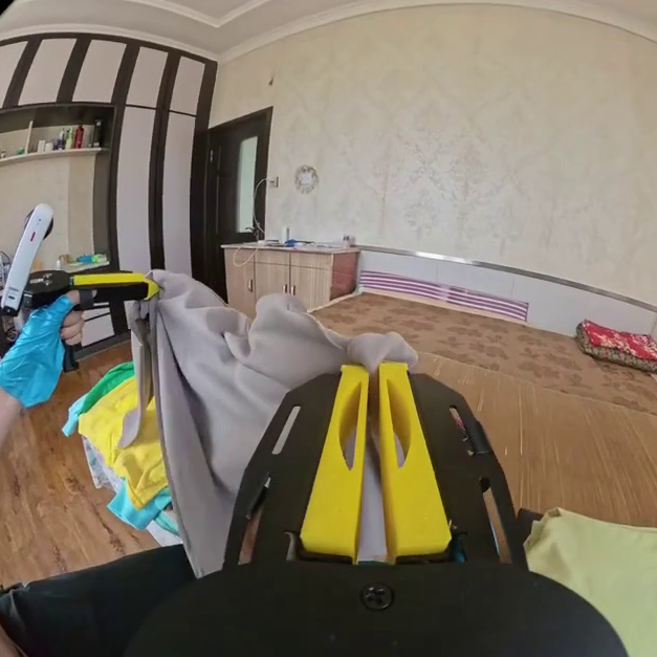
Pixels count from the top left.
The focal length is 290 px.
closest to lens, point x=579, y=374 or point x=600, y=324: Point x=579, y=374.
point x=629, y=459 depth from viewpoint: 0.51 m.
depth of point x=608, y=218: 1.38 m.
